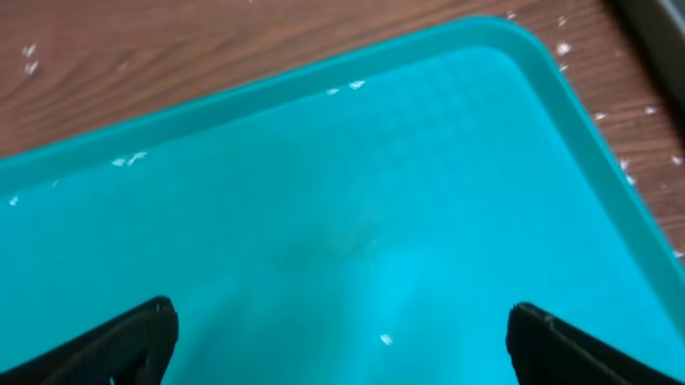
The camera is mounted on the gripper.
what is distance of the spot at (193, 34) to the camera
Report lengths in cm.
Somewhere near 25.2cm.
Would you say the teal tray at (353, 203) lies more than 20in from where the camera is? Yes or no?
No
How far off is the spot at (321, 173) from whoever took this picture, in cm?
Around 22.6cm.
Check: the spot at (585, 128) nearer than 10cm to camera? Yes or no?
No
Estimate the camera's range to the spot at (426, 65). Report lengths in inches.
I'd estimate 9.9in.
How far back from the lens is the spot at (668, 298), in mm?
213mm, roughly.
